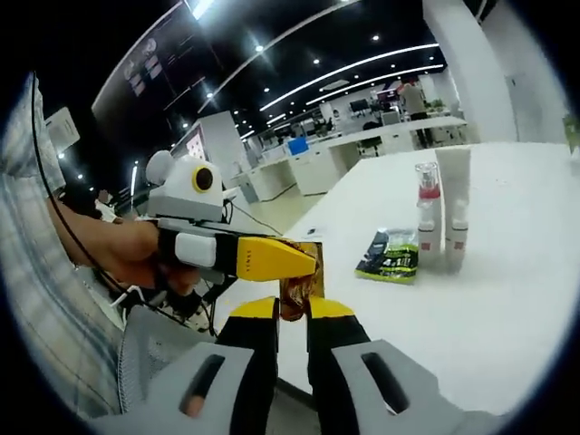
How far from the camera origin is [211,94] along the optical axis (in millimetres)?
3284

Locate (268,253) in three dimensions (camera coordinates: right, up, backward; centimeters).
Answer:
(-1.4, -2.4, -11.5)

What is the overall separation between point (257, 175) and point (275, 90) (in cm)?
289.3

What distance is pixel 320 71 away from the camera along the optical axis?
4059 millimetres

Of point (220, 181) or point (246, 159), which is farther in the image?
point (246, 159)

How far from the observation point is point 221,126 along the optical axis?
14.465ft

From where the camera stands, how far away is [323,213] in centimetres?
63.3

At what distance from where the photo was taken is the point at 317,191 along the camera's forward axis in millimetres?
3053

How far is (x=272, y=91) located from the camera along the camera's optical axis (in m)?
4.659

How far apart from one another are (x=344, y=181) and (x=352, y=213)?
1.107ft

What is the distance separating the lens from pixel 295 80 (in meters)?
4.292

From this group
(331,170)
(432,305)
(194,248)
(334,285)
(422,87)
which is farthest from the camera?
(422,87)

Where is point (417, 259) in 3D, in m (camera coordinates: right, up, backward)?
(0.223, -0.080, -0.282)

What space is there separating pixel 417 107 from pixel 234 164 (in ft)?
14.099

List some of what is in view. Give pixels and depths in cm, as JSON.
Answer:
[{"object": "flat pouch", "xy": [388, 256], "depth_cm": 33.1}]

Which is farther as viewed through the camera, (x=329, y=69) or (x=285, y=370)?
(x=329, y=69)

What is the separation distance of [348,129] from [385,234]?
4137 mm

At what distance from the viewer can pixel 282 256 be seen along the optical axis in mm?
115
